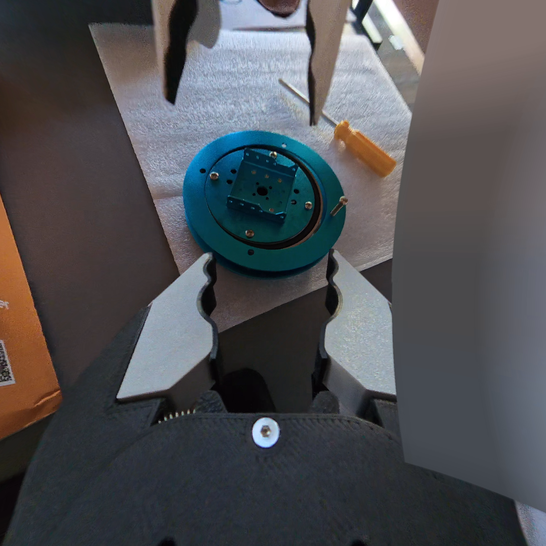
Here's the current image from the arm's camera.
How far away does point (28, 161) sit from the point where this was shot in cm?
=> Its depth is about 15.2 centimeters.
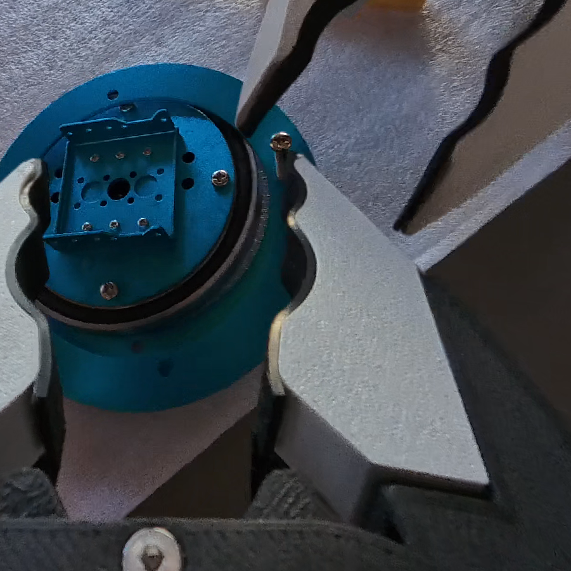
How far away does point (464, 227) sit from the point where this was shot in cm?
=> Its depth is about 18.5 centimeters.
